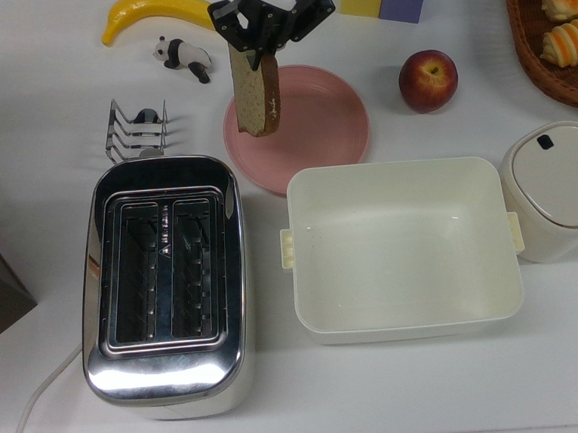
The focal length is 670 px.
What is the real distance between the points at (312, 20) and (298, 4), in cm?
7.8
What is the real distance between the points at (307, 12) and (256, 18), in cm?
6.5
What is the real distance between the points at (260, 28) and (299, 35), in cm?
6.0
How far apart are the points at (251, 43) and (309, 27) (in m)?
0.062
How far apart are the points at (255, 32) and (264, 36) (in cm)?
1.1
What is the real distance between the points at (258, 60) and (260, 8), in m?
0.088
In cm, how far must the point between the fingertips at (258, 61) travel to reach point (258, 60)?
2.1
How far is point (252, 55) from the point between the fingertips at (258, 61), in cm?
2.8
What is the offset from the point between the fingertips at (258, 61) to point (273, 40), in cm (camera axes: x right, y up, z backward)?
1.9, 1.7, 3.6
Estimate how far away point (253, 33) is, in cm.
68.9
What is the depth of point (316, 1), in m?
0.673
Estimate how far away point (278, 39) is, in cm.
69.3
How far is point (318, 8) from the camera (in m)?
0.682
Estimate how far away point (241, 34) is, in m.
0.680
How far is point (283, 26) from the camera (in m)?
0.669
